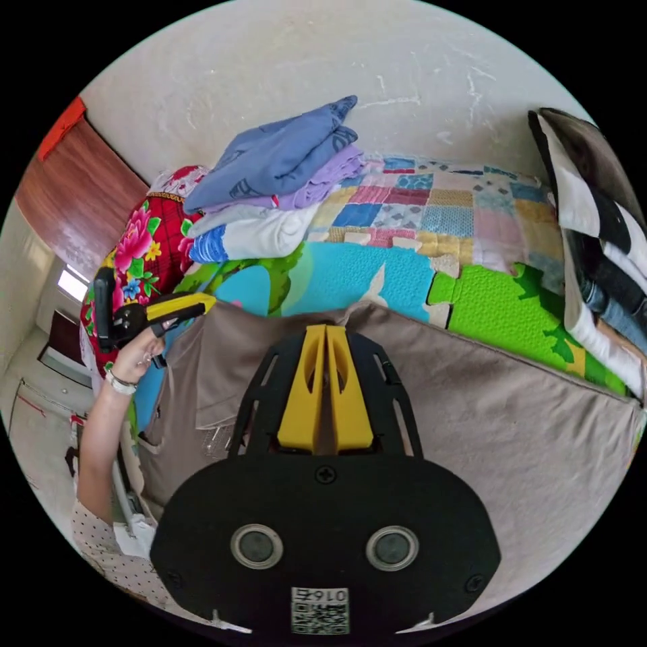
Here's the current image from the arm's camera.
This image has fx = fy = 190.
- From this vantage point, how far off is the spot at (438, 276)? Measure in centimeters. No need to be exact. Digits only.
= 22
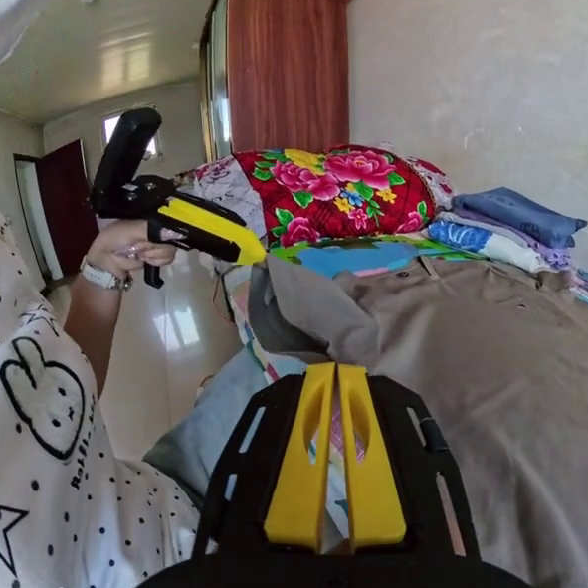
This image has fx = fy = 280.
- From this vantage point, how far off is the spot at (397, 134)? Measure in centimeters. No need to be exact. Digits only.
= 141
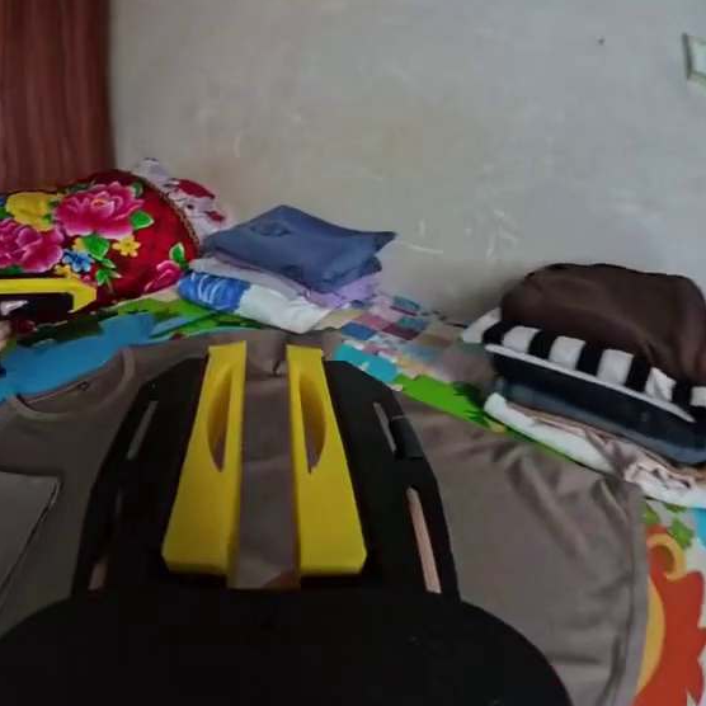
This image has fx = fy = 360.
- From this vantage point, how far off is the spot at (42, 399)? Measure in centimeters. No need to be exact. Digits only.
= 46
